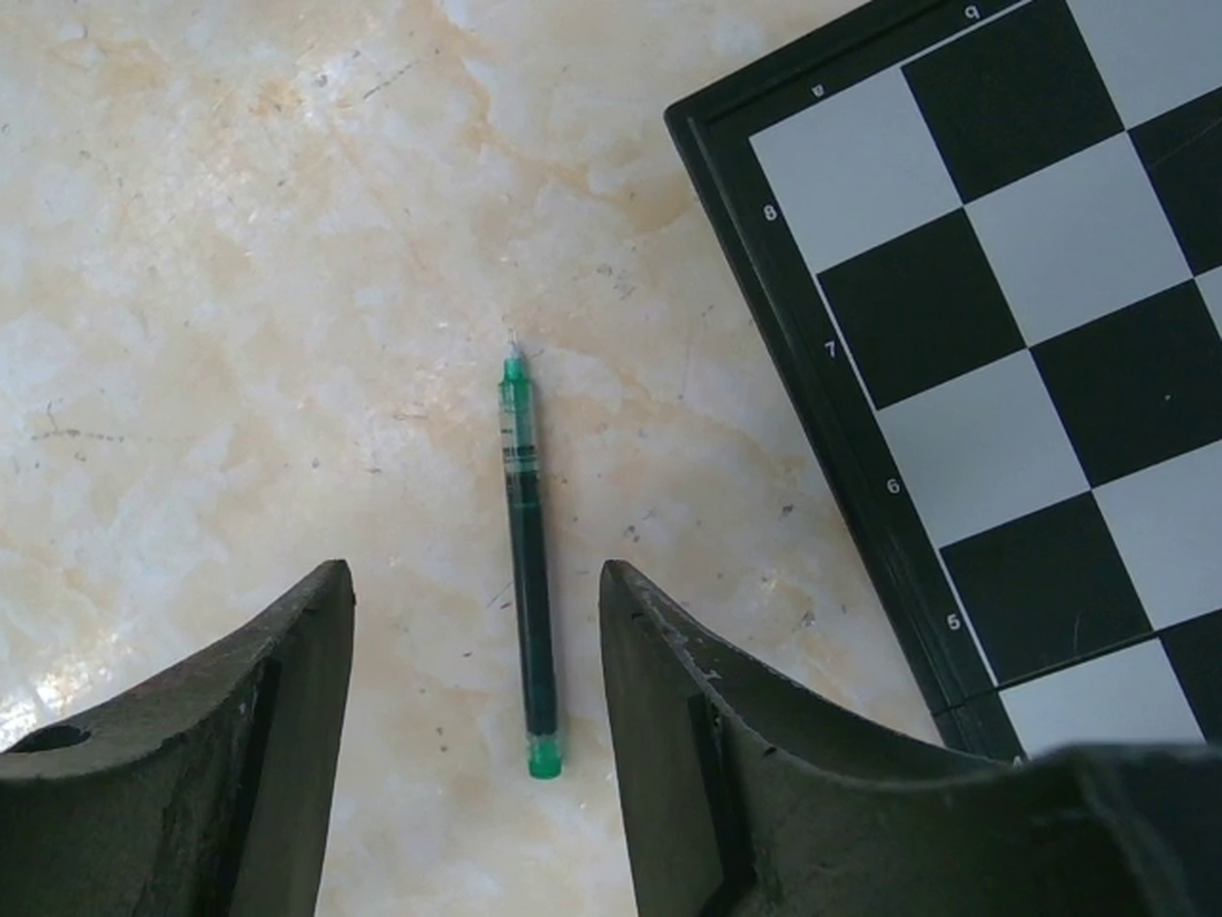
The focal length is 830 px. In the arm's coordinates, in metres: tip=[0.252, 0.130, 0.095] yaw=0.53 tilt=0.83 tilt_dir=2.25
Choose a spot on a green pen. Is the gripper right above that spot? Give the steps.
Green pen: pixel (524, 491)
Spot straight below the gripper: (529, 525)
Gap right in the picture ~ -0.002 m
Gap up in the picture ~ 0.009 m
Picture right, in the arm's axes = (cos(yaw), sin(yaw)) = (cos(0.53), sin(0.53)) = (0.863, 0.506)
Picture up, in the arm's axes = (-sin(yaw), cos(yaw)) = (-0.506, 0.863)
Move = gap right * picture right + gap up * picture up = -0.002 * (0.863, 0.506) + 0.009 * (-0.506, 0.863) = (-0.006, 0.007) m
Goal = tip + move = (0.252, 0.130) + (-0.006, 0.007) = (0.246, 0.137) m
Length of the move = sqrt((-0.006)**2 + 0.007**2) = 0.009 m
Lined up (within 0.02 m)? 0.009 < 0.02, so yes
